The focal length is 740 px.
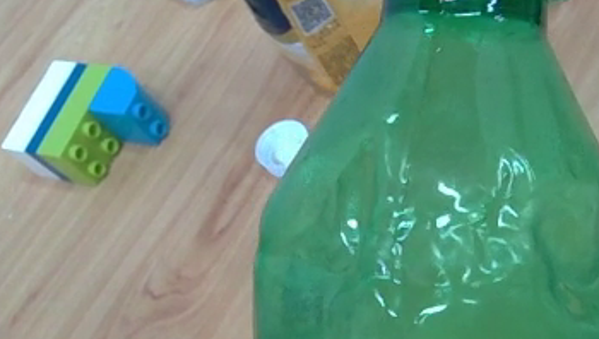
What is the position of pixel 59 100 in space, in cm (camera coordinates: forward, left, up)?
(47.3, 13.6, 3.8)

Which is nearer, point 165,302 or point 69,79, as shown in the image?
point 165,302

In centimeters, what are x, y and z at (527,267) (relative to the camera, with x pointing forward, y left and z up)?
(9.2, -2.9, -1.3)

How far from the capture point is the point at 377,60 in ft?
0.36

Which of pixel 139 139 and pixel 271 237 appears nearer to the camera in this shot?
pixel 271 237

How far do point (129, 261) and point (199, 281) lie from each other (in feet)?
0.16

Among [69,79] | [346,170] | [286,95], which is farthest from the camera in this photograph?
[69,79]

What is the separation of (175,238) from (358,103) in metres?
0.33

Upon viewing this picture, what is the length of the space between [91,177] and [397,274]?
39.4 cm

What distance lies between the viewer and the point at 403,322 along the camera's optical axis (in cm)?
9.3

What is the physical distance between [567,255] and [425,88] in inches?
1.18

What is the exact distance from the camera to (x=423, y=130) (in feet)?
0.33

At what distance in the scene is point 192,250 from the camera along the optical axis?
0.41m

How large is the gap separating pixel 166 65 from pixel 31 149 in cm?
9.7

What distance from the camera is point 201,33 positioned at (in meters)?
0.51

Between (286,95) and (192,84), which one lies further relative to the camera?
(192,84)

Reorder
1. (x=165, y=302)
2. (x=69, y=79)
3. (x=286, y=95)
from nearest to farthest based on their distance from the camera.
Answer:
(x=165, y=302) < (x=286, y=95) < (x=69, y=79)

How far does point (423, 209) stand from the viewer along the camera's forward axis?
0.311 ft

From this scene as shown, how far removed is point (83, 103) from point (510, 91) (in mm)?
392

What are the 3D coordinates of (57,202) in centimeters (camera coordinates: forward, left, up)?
(47.5, 14.0, -2.2)

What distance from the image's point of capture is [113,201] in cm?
45.6

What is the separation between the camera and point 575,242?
9.5 cm

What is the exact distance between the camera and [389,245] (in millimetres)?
95
